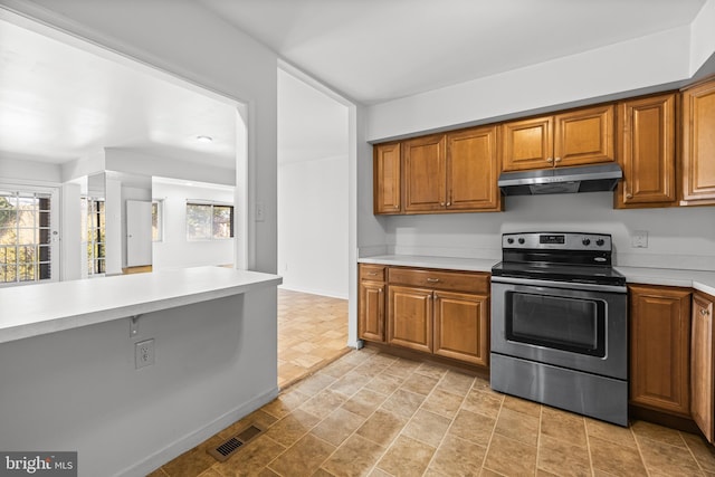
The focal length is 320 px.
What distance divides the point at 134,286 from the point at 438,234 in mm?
2641

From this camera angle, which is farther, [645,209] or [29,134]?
[29,134]

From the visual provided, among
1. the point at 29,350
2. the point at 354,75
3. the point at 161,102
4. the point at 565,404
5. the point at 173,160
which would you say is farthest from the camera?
the point at 173,160

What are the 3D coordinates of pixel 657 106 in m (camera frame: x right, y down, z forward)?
(2.02, -0.89, 2.13)

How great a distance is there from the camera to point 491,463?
5.32ft

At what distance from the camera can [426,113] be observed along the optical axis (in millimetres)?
2934

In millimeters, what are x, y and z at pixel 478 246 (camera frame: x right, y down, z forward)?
(1172, 76, 3066)

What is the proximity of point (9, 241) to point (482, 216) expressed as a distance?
7375 millimetres

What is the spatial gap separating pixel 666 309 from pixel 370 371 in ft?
6.61

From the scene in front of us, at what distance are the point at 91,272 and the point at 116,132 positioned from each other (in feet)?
11.1

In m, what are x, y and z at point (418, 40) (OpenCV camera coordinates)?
(0.41, -1.33, 2.13)

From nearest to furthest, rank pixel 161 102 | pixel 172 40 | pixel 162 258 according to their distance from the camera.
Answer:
pixel 172 40 → pixel 161 102 → pixel 162 258

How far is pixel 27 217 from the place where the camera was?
5504 mm

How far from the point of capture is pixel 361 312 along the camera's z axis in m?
3.15

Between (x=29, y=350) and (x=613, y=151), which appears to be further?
(x=613, y=151)

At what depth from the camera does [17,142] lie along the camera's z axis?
4434 millimetres

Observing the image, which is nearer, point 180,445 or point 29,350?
point 29,350

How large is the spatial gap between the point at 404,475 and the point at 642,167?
2.47 m

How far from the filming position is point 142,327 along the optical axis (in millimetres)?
1510

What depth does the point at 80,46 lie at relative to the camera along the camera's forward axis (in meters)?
1.39

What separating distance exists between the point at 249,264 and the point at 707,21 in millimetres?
2977

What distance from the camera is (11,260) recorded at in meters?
5.37

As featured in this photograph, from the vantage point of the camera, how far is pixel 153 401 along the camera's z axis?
5.12 ft
